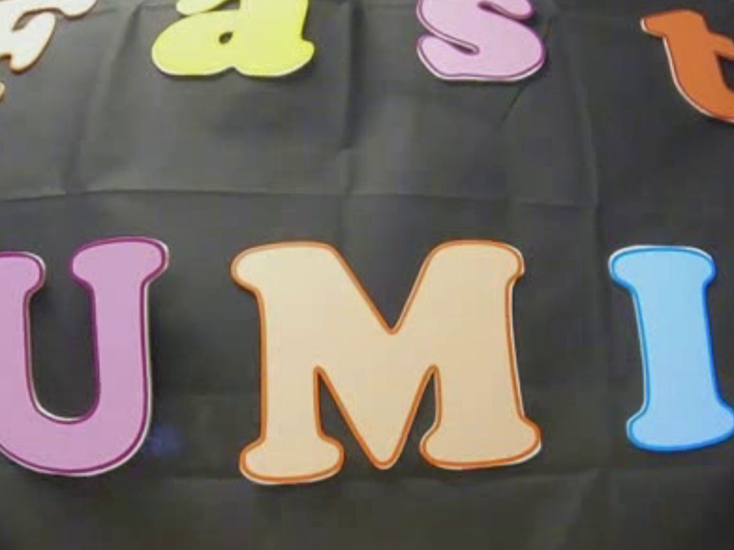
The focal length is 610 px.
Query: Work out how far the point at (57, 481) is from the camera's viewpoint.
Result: approximately 25 in
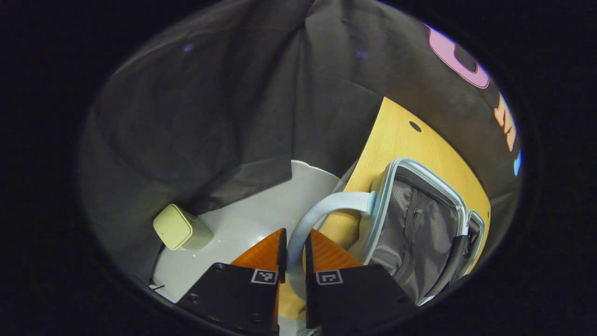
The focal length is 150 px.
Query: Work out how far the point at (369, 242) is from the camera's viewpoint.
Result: approximately 4 in
